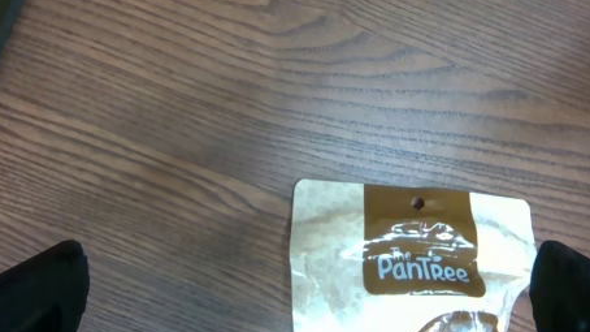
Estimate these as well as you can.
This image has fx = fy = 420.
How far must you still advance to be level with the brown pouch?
Something like 114 millimeters.
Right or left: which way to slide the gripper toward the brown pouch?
That's right.
